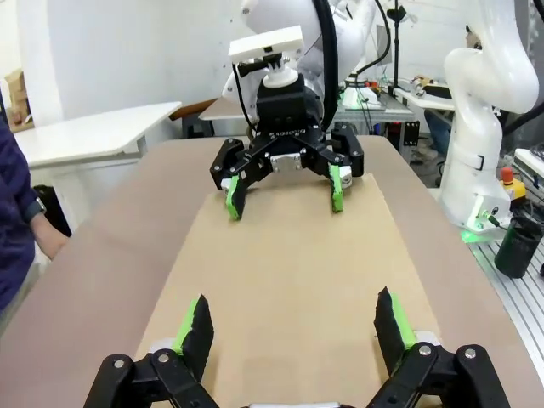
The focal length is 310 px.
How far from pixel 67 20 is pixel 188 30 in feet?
5.155

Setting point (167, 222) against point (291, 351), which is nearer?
point (291, 351)

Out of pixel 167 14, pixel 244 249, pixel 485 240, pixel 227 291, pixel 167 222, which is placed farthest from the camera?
pixel 167 14

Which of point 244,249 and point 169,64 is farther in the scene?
point 169,64

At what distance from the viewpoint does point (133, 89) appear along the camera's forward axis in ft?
7.014

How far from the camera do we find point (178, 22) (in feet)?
8.328

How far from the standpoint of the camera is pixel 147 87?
2408mm

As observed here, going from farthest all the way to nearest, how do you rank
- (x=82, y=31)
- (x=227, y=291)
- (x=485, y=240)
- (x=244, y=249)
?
1. (x=82, y=31)
2. (x=485, y=240)
3. (x=244, y=249)
4. (x=227, y=291)

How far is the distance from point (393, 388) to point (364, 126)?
167.6 centimetres

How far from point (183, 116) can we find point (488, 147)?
2.668 meters

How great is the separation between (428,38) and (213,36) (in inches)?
86.39

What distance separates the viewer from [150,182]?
22.22 inches

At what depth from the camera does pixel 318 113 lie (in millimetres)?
344

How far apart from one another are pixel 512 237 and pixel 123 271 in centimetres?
65.8

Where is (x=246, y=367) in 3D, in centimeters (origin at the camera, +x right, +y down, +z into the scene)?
(-1.5, 8.6, 15.1)

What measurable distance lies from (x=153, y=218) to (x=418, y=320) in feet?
1.344

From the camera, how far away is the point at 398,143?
1712mm

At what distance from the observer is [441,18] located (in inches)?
95.49

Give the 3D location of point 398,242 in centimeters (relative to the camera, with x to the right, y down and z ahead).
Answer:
(9.2, 2.5, 21.4)

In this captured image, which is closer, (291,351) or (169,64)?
(291,351)

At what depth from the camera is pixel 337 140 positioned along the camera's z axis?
0.307 meters

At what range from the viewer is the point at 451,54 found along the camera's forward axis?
1.778 ft

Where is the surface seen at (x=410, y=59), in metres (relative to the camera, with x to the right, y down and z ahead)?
(1.417, -1.540, 2.681)
